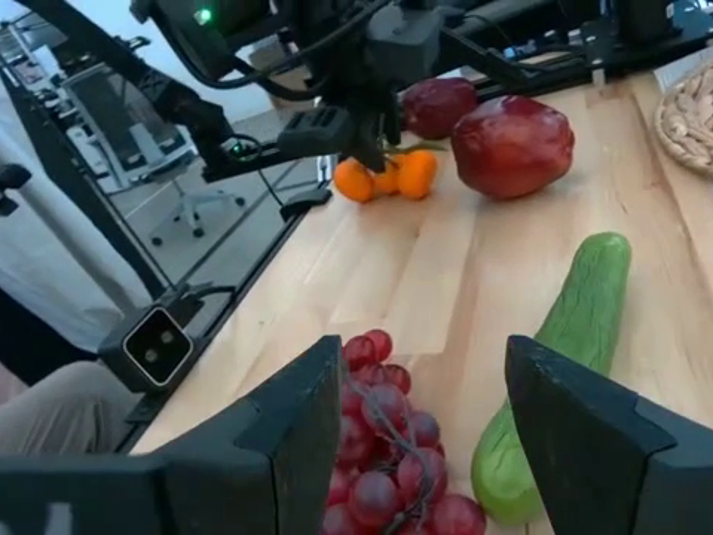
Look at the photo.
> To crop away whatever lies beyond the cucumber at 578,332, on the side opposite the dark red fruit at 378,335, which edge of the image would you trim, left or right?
right
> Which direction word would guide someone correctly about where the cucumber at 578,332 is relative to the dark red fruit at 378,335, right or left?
right
